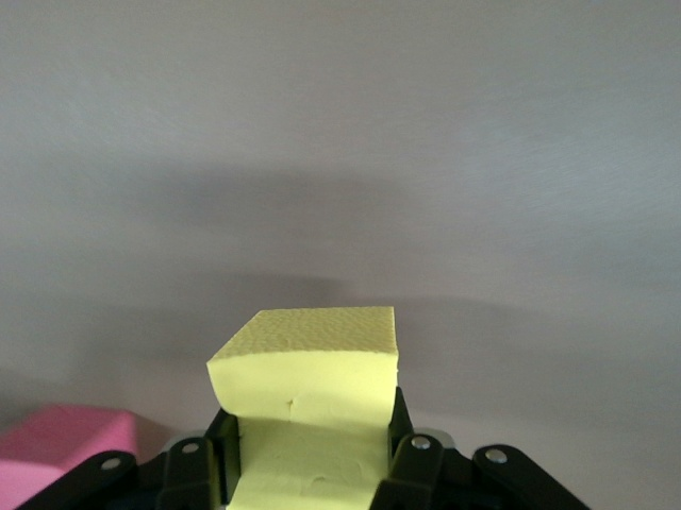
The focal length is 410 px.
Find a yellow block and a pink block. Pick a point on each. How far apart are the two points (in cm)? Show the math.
Yellow block: pixel (305, 377), depth ≈ 12.3 cm
Pink block: pixel (57, 436), depth ≈ 25.1 cm
Offset in the image plane ≈ 18.1 cm
Depth offset = 25.1 − 12.3 = 12.8 cm
Distance = √(offset in the image plane² + depth offset²) = √(18.1² + 12.8²) = 22.2 cm
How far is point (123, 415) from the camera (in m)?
0.271
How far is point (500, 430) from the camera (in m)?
0.246
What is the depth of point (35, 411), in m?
0.281
